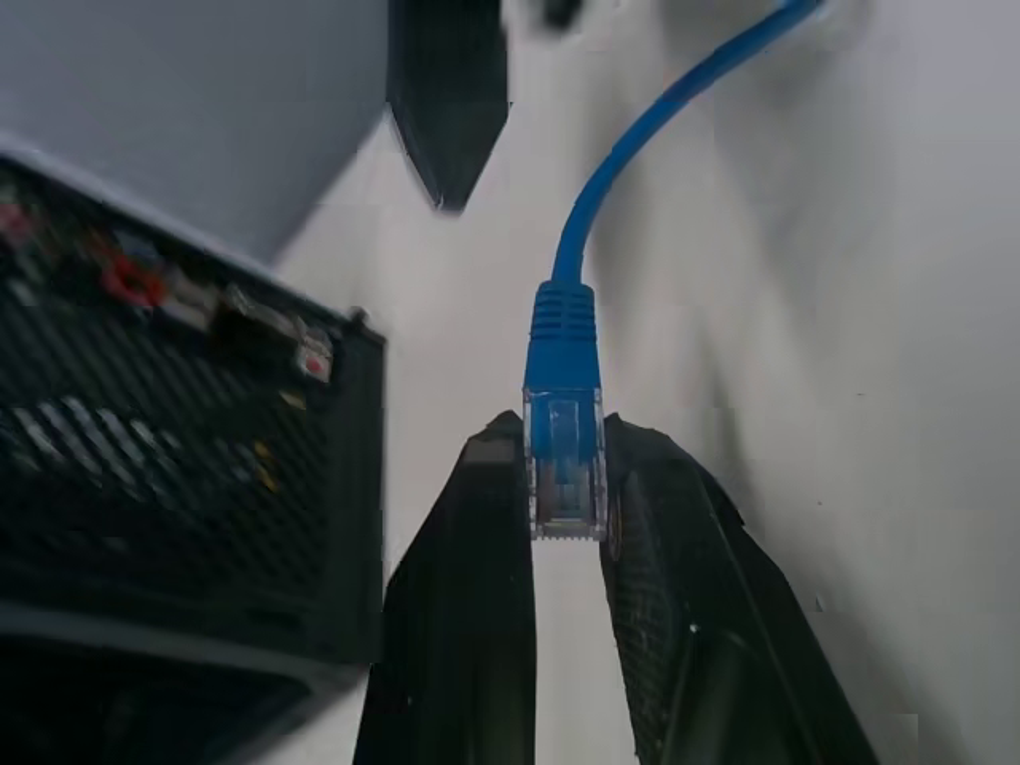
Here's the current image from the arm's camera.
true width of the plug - 0.4 inches
